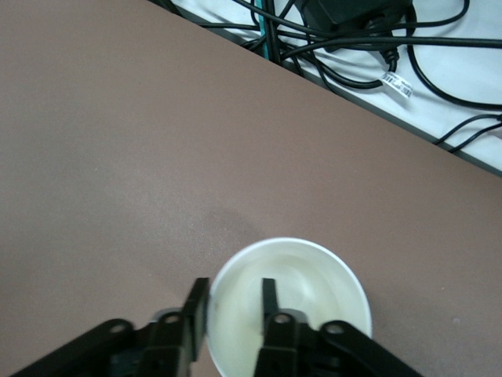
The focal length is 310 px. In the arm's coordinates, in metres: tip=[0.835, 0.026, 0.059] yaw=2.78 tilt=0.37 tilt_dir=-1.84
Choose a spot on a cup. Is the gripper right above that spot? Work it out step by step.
Cup: pixel (316, 284)
Where the gripper would land: (234, 306)
Gap right in the image ≈ 0.046 m
Gap up in the image ≈ 0.010 m
Image right, in the arm's axes = (cos(yaw), sin(yaw)) = (cos(2.78), sin(2.78)) = (-0.935, 0.354)
Image up, in the arm's axes = (-sin(yaw), cos(yaw)) = (-0.354, -0.935)
Move = gap right * image right + gap up * image up = 0.046 * (-0.935, 0.354) + 0.010 * (-0.354, -0.935) = (-0.047, 0.007) m
Target = tip + move = (0.835, 0.026) + (-0.047, 0.007) = (0.788, 0.033) m
Length of the move = sqrt((-0.047)^2 + 0.007^2) = 0.048 m
Lined up (within 0.02 m)? 0.048 >= 0.02, so no
